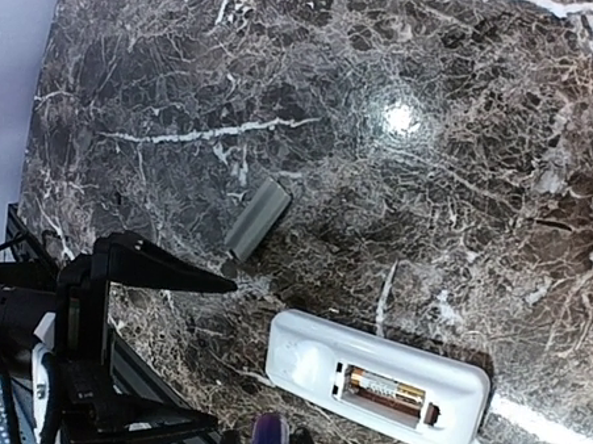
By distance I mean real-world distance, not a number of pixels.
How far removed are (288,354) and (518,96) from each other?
185 mm

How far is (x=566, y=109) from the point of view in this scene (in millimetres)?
177

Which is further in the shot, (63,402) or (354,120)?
(354,120)

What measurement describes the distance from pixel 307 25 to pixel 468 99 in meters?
0.12

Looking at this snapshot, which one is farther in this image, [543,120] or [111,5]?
[111,5]

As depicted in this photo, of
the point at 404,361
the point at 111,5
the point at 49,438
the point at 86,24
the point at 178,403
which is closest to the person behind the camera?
the point at 49,438

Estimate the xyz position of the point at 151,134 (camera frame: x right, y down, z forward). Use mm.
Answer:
(-126, -77, 374)

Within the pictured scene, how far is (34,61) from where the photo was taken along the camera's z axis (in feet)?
1.96

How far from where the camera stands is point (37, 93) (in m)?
0.58

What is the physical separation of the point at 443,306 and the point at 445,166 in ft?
0.23

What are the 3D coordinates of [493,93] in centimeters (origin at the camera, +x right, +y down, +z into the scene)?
(9.6, -6.1, 19.9)

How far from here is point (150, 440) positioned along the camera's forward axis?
0.793 feet

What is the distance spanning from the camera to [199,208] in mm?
333

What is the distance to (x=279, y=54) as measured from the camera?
0.28m

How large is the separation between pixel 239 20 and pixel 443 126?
0.18 metres

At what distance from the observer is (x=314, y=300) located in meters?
0.27

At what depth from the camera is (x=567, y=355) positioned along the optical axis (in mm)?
176

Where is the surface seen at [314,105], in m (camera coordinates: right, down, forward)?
(0.012, -0.070, 0.266)

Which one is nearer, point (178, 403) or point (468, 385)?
point (468, 385)

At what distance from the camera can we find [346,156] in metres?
0.25

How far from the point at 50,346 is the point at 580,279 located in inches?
10.39

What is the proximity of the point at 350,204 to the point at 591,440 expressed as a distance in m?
0.18

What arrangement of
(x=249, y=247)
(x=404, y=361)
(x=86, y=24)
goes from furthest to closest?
(x=86, y=24) → (x=249, y=247) → (x=404, y=361)
